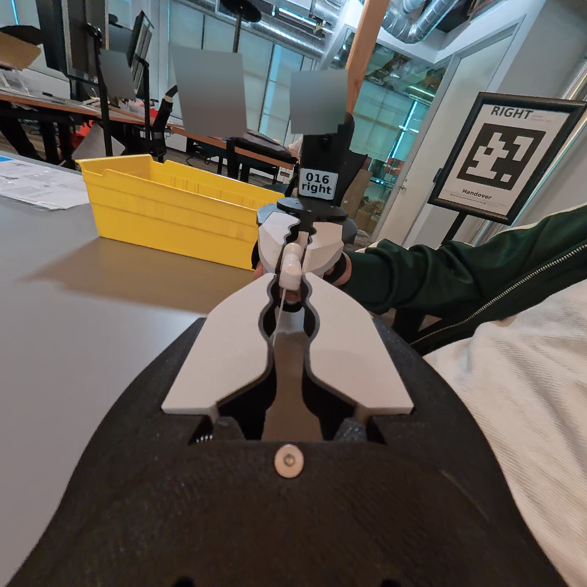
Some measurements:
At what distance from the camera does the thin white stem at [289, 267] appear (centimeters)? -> Depth: 14.0 centimeters.
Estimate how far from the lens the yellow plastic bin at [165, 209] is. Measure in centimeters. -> Roughly 34.7 centimeters.
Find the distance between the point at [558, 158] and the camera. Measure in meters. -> Around 2.068 meters.
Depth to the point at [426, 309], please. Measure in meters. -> Roughly 0.379 meters.
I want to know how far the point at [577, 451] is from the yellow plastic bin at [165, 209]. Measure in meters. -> Best guess: 0.479 meters.
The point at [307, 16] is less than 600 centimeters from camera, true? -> Yes.
